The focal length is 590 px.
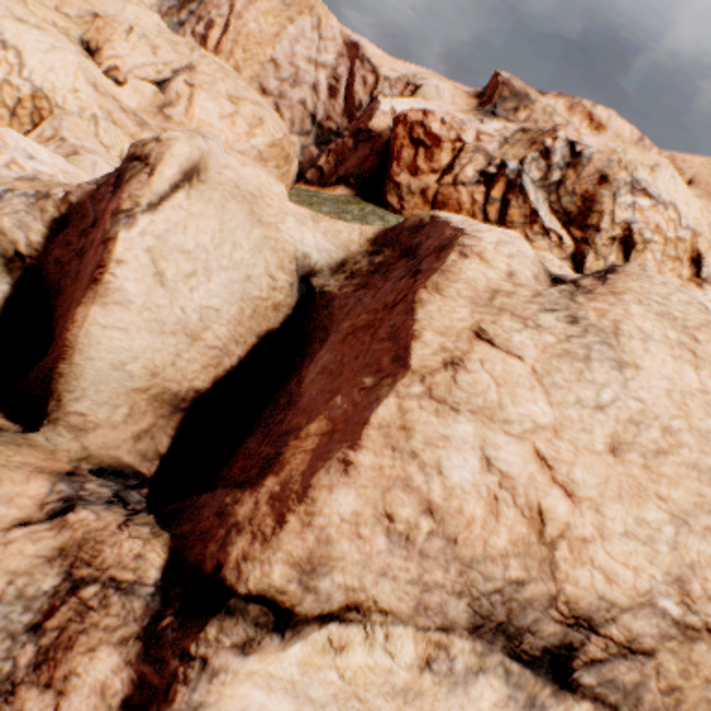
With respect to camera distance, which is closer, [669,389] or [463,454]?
[463,454]

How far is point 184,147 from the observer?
16.5ft

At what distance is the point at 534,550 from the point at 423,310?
57.4 inches

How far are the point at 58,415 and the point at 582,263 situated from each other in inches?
2188

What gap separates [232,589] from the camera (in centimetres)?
277

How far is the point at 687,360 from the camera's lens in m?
3.27

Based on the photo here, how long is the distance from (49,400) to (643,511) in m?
4.21

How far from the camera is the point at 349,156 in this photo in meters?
70.1

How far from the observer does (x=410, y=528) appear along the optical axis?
8.98 ft

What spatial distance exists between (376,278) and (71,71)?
4580 centimetres

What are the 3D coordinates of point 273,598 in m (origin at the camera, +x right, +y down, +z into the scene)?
(-0.35, 1.08, 2.73)

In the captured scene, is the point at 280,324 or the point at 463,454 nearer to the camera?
the point at 463,454

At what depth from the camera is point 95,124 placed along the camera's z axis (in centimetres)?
4203

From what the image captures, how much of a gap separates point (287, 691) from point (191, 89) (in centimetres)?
6207

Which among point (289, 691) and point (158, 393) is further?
point (158, 393)

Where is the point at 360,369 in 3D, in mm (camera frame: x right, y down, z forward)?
(44, 78, 3603)

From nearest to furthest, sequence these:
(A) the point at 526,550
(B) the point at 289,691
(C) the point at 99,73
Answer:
1. (B) the point at 289,691
2. (A) the point at 526,550
3. (C) the point at 99,73

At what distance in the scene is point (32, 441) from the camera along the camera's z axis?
442cm

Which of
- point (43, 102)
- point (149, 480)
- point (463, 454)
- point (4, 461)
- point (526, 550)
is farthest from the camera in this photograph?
point (43, 102)

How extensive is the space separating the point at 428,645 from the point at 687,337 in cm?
231

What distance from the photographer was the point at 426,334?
3342 millimetres

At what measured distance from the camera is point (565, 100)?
7480 cm

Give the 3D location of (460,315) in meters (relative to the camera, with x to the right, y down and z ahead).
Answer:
(0.62, -0.23, 3.38)
